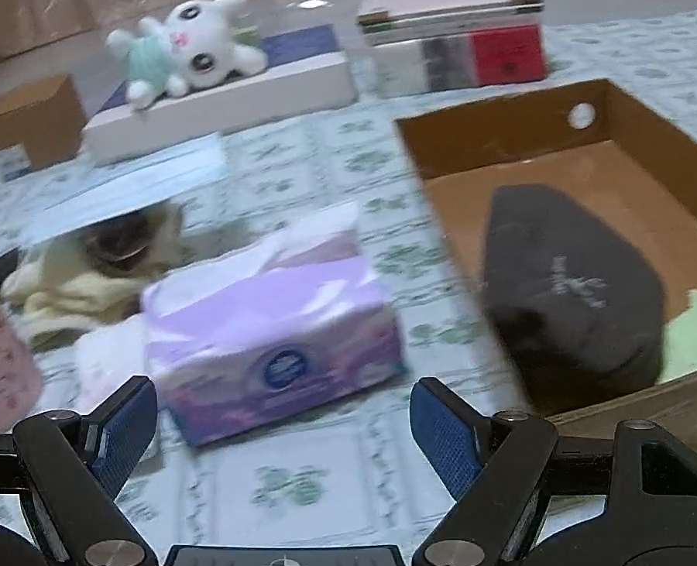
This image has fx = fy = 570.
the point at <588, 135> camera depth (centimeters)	50.5
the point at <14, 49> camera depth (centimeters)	202.2
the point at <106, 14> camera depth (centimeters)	199.6
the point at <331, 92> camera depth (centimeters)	69.2
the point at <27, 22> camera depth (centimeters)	197.2
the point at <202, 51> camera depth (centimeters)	66.5
